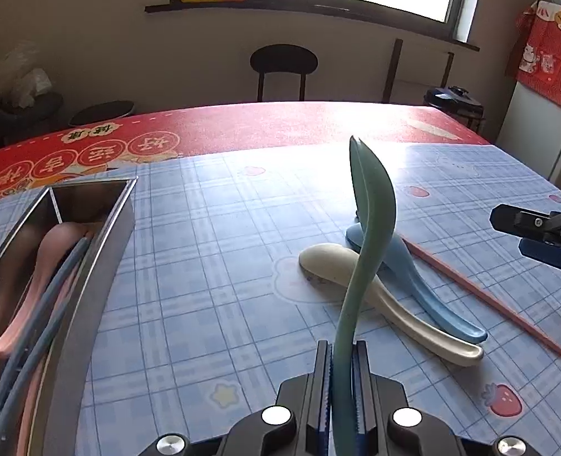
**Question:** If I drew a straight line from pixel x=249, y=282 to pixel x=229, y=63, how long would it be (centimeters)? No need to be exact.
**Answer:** ~114 cm

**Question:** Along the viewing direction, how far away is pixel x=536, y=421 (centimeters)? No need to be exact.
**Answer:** ~14 cm

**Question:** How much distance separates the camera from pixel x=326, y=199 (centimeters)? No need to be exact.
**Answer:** ~33 cm

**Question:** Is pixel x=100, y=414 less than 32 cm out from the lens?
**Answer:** yes

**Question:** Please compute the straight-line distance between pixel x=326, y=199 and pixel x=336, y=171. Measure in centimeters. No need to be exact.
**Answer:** ~7 cm

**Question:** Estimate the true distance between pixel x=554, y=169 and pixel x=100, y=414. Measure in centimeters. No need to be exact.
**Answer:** ~189 cm

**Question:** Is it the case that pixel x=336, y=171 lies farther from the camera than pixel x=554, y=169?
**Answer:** no

